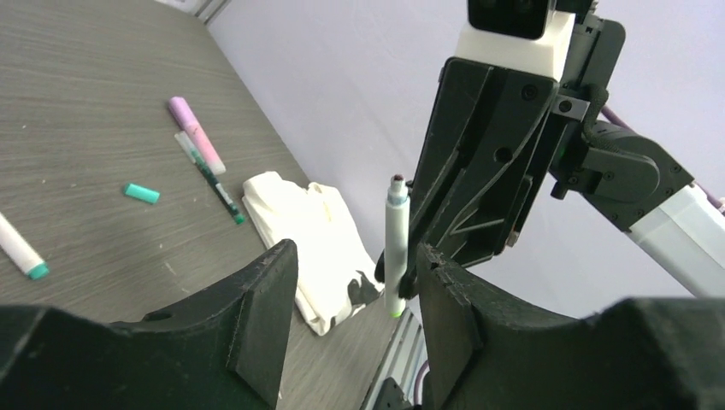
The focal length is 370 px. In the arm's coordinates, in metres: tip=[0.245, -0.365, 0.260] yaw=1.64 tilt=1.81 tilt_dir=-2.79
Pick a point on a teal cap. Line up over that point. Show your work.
Teal cap: pixel (38, 272)
Spot straight below the gripper: (356, 251)
Error right in the picture ≈ -0.090 m
Error up in the picture ≈ 0.085 m (as if seen from straight overhead; perspective puts the point's pixel below the landing spot)
Picture right, in the arm's axes = (cos(yaw), sin(yaw)) = (cos(1.64), sin(1.64)) = (-0.069, 0.998)
Picture up, in the arm's axes = (-sin(yaw), cos(yaw)) = (-0.998, -0.069)
Move = error right × picture right + error up × picture up = -0.090 × (-0.069, 0.998) + 0.085 × (-0.998, -0.069) = (-0.079, -0.096) m
New position = tip + move = (0.245, -0.365) + (-0.079, -0.096) = (0.166, -0.461) m
Length of the move = √((-0.079)² + (-0.096)²) = 0.124 m
Lined up before the move (within 0.02 m)? 0.124 ≥ 0.02, so no
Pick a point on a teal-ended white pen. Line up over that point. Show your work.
Teal-ended white pen: pixel (19, 249)
Spot straight below the gripper: (356, 251)
Error right in the picture ≈ -0.111 m
Error up in the picture ≈ 0.092 m
Picture right, in the arm's axes = (cos(yaw), sin(yaw)) = (cos(1.64), sin(1.64)) = (-0.069, 0.998)
Picture up, in the arm's axes = (-sin(yaw), cos(yaw)) = (-0.998, -0.069)
Move = error right × picture right + error up × picture up = -0.111 × (-0.069, 0.998) + 0.092 × (-0.998, -0.069) = (-0.084, -0.117) m
New position = tip + move = (0.245, -0.365) + (-0.084, -0.117) = (0.161, -0.482) m
Length of the move = √((-0.084)² + (-0.117)²) = 0.144 m
Lined up before the move (within 0.02 m)? 0.144 ≥ 0.02, so no
